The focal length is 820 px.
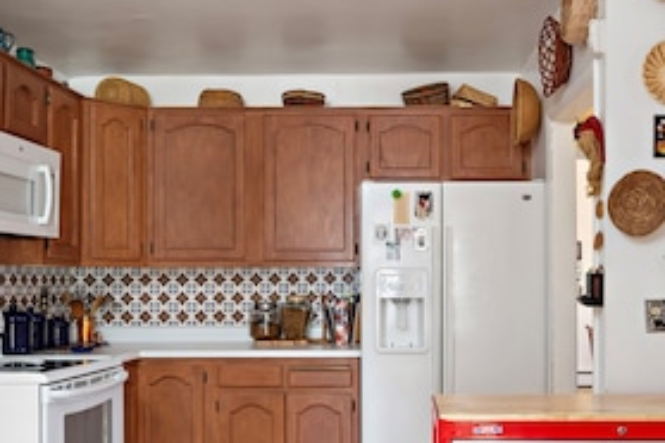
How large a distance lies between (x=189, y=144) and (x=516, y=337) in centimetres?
203

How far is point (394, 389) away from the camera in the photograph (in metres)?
3.88

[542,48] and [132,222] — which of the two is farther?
[132,222]

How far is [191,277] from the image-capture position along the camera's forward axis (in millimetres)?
4812

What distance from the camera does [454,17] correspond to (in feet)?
12.5

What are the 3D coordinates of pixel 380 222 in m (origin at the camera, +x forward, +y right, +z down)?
(3.95, 0.24, 0.01)

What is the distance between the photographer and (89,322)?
466 cm

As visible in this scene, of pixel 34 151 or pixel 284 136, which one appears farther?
pixel 284 136

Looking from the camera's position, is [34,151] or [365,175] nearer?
[34,151]

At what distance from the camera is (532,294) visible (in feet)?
12.7

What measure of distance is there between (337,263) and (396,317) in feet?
2.04

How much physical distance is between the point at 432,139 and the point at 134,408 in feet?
6.88

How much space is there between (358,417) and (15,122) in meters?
2.08

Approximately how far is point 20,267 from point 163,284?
77cm

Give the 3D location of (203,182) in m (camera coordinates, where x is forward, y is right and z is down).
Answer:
(4.51, -0.68, -0.20)

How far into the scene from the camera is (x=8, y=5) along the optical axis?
3814 mm

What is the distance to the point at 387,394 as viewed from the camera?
388 cm

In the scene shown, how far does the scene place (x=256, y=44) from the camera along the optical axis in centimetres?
424

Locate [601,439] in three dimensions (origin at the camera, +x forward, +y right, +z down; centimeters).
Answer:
(213, 73, 59)

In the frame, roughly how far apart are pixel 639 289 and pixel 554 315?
1.07 meters

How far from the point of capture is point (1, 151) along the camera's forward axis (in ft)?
11.1
